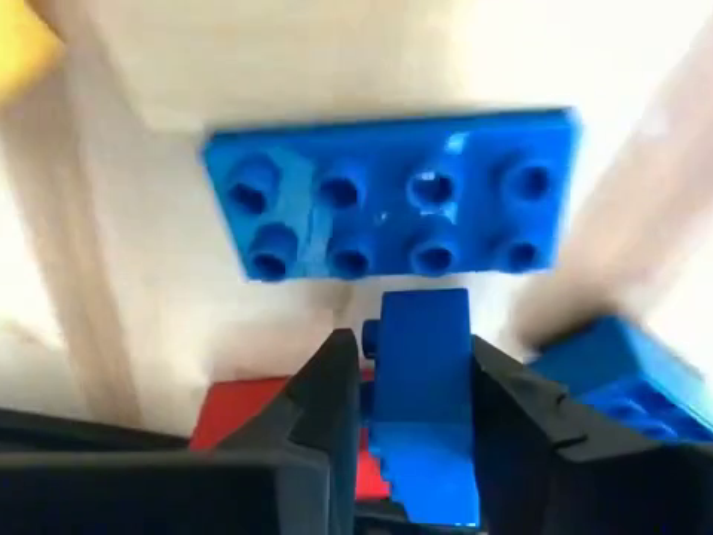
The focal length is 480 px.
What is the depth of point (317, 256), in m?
0.104
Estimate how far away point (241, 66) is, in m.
0.086
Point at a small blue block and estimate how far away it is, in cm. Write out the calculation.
Pixel: (421, 421)
Edge pixels: (371, 412), (469, 406)
Size in the image = √((469 − 371)² + (412 − 406)²) = 98 px
Physical size ≈ 1.8 cm
Distance from the camera = focal length × physical size ÷ size in the image = 480 × 1.8 ÷ 98 = 8.8 cm
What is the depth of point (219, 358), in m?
0.160
